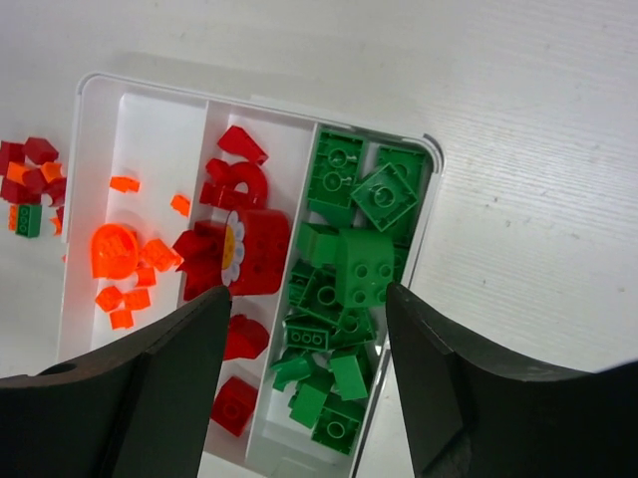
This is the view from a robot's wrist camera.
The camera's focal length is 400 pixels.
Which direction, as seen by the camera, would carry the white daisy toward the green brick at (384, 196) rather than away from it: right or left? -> right
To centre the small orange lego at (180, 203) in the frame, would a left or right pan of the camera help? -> left
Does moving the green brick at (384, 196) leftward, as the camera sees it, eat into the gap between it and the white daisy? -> yes
